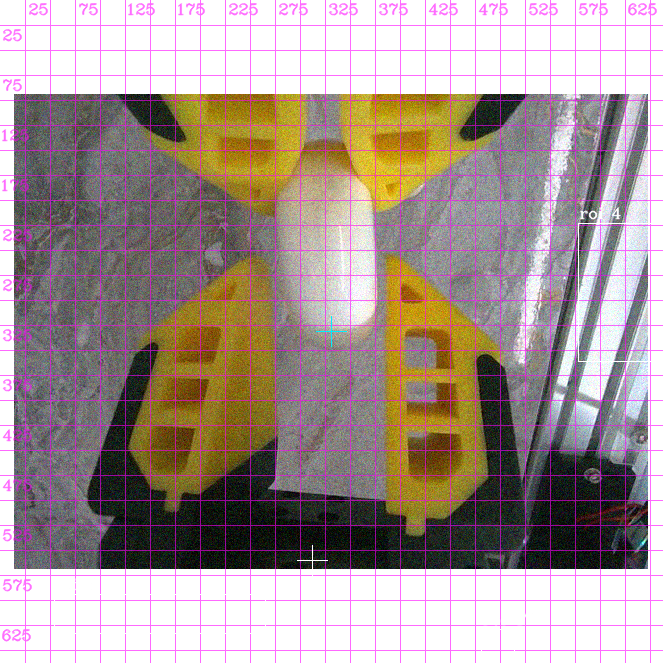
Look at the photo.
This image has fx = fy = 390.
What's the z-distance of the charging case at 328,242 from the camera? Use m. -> That's 0.072 meters.
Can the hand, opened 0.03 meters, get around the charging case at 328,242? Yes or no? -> Yes.
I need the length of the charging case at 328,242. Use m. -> It measures roughly 0.042 meters.
